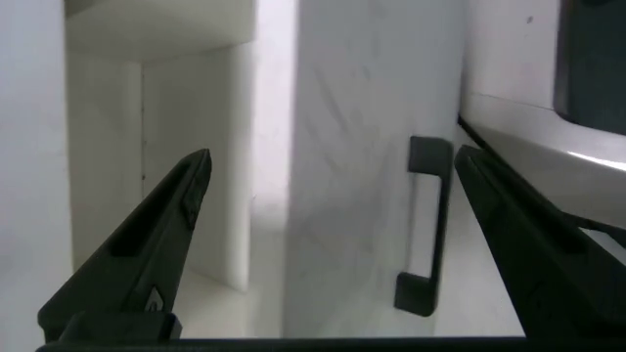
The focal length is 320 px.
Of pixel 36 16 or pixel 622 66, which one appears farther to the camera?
pixel 622 66

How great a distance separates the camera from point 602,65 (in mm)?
315

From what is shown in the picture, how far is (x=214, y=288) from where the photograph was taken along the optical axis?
37.9 cm

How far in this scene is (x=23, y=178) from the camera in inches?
7.29

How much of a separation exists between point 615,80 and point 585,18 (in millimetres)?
70

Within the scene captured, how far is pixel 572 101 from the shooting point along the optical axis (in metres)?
0.321

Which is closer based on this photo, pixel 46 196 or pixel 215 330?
pixel 46 196

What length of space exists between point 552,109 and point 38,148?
43.9 cm

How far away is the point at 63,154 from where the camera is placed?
197mm

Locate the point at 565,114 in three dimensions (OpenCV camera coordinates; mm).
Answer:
(261, -67, 322)

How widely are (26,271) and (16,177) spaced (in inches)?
2.22

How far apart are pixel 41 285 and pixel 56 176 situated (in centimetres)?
6.7

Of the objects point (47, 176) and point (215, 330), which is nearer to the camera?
point (47, 176)

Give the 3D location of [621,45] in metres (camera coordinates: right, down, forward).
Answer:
(0.304, -0.132, 0.309)

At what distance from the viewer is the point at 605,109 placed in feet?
1.029

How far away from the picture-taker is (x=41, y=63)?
18.7cm

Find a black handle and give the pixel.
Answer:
(443,225)

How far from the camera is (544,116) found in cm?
33.1
